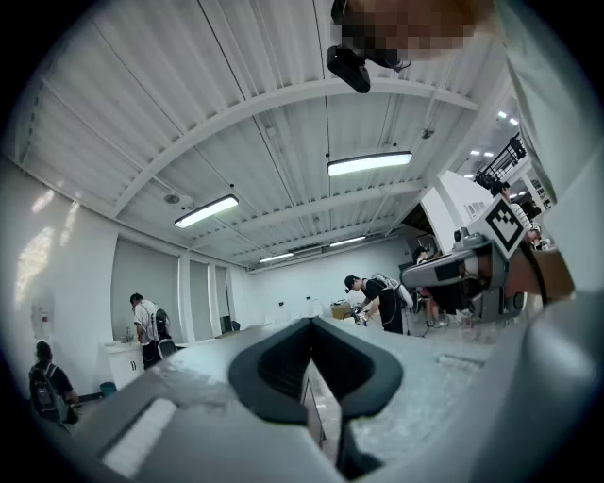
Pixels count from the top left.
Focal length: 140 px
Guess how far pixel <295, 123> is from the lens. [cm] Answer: 122.5 centimetres
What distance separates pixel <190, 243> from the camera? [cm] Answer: 290.7 centimetres
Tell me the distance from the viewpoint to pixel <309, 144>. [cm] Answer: 151.4 centimetres
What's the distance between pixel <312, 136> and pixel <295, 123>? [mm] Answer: 263 millimetres
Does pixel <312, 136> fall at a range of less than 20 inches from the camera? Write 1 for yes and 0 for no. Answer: 0
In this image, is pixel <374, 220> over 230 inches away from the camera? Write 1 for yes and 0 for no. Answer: 0
